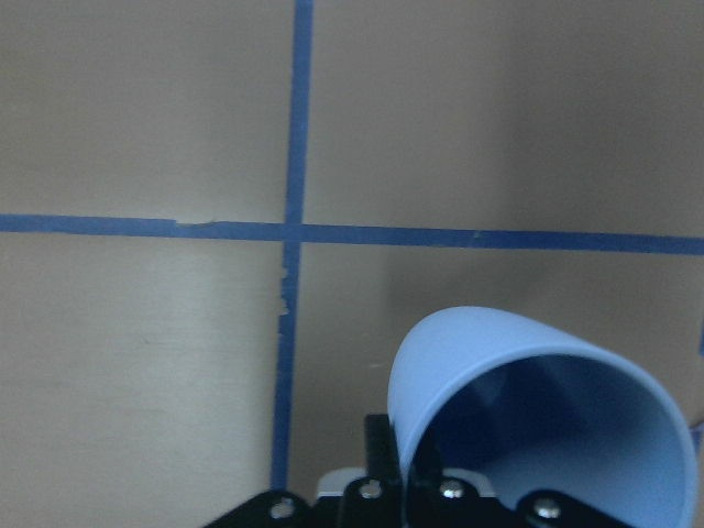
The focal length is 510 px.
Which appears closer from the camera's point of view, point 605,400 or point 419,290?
point 605,400

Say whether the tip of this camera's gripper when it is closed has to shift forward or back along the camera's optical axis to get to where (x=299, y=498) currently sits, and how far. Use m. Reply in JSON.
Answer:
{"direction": "back", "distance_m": 0.050}

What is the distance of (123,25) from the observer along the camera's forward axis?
0.266 metres

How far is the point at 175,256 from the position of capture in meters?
0.281

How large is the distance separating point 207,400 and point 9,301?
4.83 inches

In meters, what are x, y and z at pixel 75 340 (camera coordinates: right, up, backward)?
(-0.157, -0.042, -0.286)

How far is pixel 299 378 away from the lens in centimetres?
29.0

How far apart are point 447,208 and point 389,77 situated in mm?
76

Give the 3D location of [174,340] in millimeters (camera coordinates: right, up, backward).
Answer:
(-102, -42, -287)

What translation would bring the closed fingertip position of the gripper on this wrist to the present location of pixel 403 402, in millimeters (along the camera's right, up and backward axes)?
(3, 14, -3)

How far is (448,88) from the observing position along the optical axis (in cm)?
27.2

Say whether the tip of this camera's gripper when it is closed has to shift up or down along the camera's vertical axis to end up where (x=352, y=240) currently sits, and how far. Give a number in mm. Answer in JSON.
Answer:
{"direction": "up", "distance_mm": 72}

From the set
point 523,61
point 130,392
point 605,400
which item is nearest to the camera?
point 605,400

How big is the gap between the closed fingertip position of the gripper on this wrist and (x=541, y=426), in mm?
73

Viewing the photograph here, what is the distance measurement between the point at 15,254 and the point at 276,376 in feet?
0.520

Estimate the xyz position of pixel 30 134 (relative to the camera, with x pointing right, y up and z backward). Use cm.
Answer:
(-17.4, 7.1, -27.3)

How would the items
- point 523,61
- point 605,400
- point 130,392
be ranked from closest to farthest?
point 605,400 < point 523,61 < point 130,392

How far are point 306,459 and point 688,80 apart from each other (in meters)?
0.297

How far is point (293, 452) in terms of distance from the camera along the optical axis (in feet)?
0.970

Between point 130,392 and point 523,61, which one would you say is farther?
point 130,392

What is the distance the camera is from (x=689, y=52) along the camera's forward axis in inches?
10.65

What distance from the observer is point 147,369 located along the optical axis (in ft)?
0.948

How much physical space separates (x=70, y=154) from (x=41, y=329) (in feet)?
0.325

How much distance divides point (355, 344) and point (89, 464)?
0.558 feet

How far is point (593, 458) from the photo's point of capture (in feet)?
0.568

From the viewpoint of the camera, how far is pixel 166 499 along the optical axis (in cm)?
29.8

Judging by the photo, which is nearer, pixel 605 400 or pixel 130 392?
pixel 605 400
